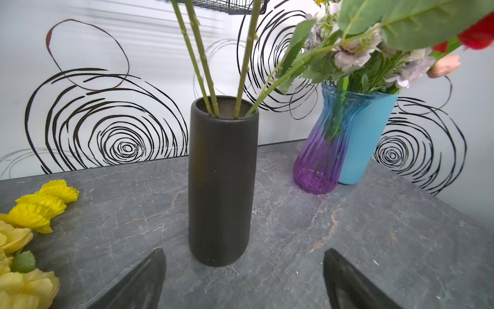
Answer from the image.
Question: I'm aiming for the black vase: left or right from here?
Answer: Looks like left.

Question: How far does the black vase lie from the point of view of this shot, in m?
Answer: Around 0.177 meters.

